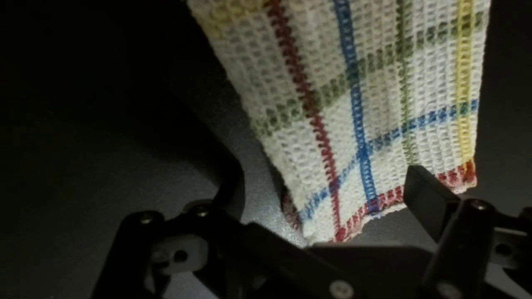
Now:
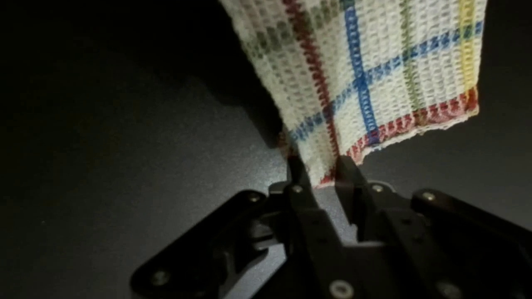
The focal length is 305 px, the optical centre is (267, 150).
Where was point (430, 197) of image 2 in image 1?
on the gripper
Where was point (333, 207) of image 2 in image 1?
hidden
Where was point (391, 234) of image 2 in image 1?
on the gripper
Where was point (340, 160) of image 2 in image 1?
moved
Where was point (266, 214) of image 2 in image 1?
on the gripper
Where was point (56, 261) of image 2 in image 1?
out of view
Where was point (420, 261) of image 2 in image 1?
on the gripper
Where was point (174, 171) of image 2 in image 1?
hidden
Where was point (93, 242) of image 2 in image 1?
out of view
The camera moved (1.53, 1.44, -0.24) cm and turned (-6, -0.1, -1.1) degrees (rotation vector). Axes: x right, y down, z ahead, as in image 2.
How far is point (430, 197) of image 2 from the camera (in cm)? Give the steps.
Match in image 1: it moves with the camera, so can't triangulate
Depth by eye ≈ 11.9 cm
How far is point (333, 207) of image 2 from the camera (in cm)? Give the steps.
Match in image 1: hidden, so can't triangulate
Depth by eye ≈ 21.8 cm
